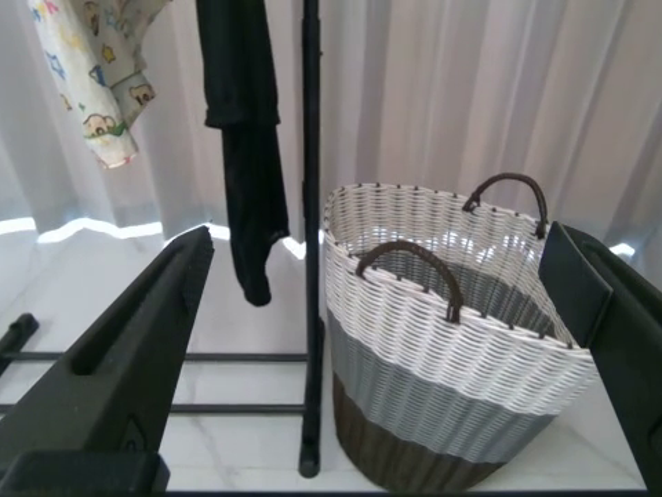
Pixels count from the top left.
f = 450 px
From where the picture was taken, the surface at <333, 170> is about 1.298 m away.
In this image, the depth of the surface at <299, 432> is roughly 0.916 m.
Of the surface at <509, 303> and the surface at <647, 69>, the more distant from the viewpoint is the surface at <647, 69>.
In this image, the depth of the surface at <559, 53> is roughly 1.130 m.
